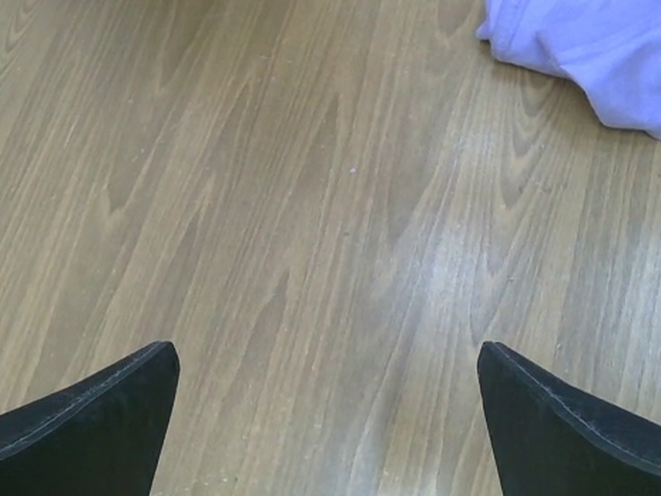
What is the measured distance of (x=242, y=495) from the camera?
1.091 feet

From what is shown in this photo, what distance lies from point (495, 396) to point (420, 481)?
0.20 meters

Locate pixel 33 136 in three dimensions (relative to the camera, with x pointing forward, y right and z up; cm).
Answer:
(47.4, -24.5, 9.2)

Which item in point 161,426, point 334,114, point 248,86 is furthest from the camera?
point 248,86

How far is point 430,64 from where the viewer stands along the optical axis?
0.40 m

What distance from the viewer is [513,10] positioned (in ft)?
1.19

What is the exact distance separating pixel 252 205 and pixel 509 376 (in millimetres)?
298

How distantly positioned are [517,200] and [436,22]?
151 millimetres

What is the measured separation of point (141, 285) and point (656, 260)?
1.099 feet

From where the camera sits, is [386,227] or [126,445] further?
[386,227]

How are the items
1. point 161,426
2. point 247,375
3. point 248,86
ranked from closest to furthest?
point 161,426 → point 247,375 → point 248,86

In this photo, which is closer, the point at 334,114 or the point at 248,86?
the point at 334,114

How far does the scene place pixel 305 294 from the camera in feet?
1.20

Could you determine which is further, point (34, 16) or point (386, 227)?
point (34, 16)

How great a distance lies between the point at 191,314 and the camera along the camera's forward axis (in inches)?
15.05

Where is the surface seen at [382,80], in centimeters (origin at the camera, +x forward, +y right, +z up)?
(40.5, 3.7, 11.9)

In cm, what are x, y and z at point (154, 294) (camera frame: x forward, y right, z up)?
(39.5, -12.4, -3.3)

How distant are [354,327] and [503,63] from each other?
207mm

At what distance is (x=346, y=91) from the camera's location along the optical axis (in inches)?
16.11

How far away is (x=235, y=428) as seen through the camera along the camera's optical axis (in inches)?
13.69

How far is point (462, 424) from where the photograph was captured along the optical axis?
31.4 centimetres

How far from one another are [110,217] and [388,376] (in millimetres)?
242

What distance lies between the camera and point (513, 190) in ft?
1.16
